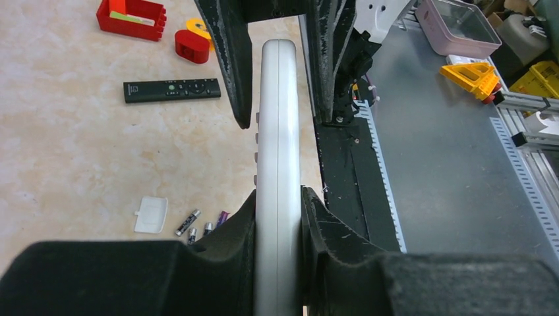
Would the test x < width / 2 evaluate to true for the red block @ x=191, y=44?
Yes.
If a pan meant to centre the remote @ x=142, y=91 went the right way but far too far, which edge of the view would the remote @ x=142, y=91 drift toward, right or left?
Right.
